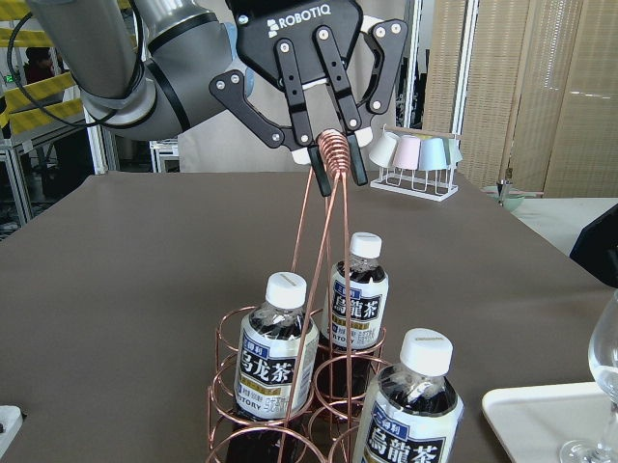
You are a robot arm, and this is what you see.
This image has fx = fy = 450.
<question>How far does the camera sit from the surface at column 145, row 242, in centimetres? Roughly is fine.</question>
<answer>The surface at column 145, row 242 sits about 97 centimetres away.</answer>
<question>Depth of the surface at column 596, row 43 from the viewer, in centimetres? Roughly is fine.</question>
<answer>It's about 197 centimetres away.</answer>
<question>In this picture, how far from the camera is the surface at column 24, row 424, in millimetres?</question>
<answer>507 millimetres from the camera.</answer>
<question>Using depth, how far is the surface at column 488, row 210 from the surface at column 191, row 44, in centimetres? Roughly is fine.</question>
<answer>Somewhere around 93 centimetres.</answer>
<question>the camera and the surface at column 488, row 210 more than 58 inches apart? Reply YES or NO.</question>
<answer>NO.</answer>
